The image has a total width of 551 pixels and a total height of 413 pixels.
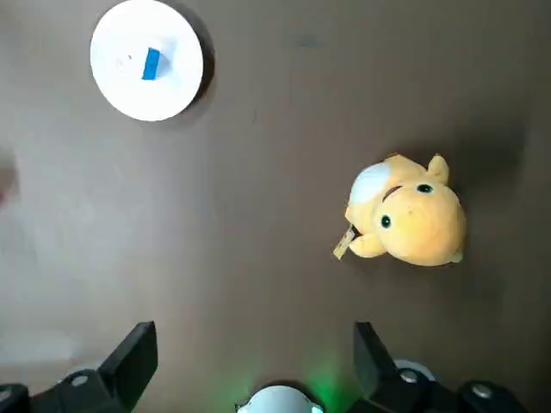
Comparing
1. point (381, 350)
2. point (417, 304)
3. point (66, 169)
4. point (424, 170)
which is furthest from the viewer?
point (417, 304)

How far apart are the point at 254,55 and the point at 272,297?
445 mm

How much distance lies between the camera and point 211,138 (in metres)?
0.58

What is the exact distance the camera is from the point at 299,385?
2.350ft

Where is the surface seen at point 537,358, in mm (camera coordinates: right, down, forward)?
(538, 311, 684)

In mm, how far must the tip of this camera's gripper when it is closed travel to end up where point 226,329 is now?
571

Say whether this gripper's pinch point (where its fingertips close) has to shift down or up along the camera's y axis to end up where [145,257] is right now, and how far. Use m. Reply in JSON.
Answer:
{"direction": "down", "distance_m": 0.042}

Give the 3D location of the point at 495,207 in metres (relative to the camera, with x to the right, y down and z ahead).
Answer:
(0.400, 0.000, 0.604)

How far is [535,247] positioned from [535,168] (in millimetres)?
153

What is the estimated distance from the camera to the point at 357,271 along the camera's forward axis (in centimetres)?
64.3

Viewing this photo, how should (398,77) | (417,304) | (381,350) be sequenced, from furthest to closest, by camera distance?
(417,304)
(398,77)
(381,350)

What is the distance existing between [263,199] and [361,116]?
223 millimetres

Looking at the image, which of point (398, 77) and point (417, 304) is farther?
point (417, 304)

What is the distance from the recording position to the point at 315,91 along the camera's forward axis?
0.56 m

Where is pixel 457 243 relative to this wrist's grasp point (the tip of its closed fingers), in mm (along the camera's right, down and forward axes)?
(223, -12, 238)

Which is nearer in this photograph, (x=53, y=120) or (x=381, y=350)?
(x=381, y=350)

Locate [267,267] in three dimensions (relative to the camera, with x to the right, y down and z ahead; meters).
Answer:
(-0.018, 0.115, 0.646)

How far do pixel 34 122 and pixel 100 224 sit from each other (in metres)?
0.21

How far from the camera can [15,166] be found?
606 millimetres

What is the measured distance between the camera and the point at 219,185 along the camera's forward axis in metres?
0.61

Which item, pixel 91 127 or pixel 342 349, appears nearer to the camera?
pixel 91 127

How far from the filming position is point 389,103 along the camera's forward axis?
1.845ft

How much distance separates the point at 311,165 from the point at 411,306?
0.35 m

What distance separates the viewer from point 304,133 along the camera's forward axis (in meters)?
0.58

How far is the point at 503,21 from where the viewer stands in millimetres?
526

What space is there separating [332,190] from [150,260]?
0.38 m

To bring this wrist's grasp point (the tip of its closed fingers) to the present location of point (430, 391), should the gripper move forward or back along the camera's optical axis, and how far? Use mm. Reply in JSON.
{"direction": "back", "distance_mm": 65}
